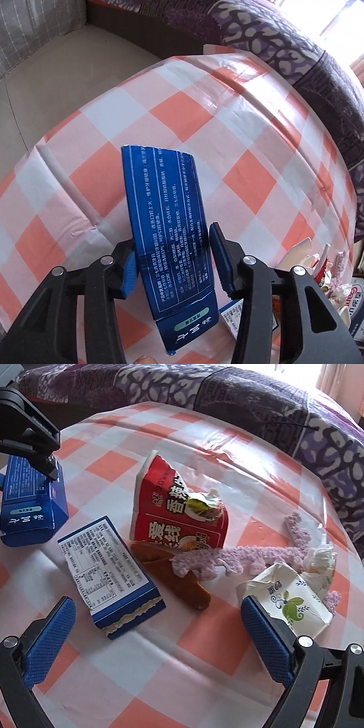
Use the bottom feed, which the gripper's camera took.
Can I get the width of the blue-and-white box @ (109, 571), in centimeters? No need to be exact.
Something like 5 cm.
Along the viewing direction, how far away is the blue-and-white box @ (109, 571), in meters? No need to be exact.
Roughly 0.17 m from the viewpoint.
